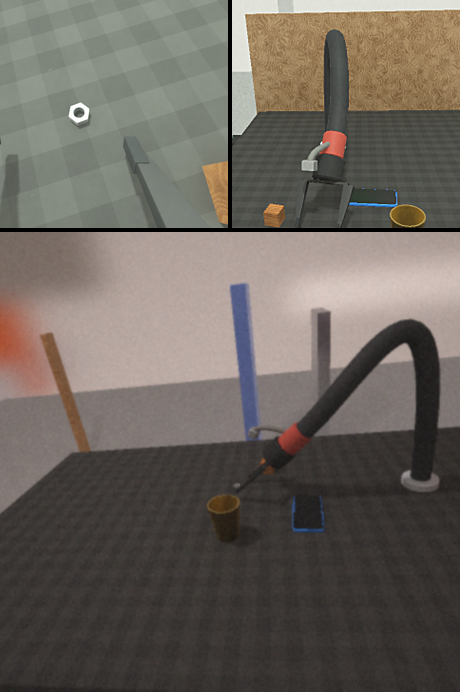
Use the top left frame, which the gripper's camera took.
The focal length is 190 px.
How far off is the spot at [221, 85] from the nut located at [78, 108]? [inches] approx. 5 inches
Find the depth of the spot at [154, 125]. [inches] approx. 7 inches
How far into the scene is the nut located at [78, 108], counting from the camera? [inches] approx. 7 inches
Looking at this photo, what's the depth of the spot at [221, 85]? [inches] approx. 8 inches
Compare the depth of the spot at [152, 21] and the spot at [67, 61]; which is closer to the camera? the spot at [67, 61]
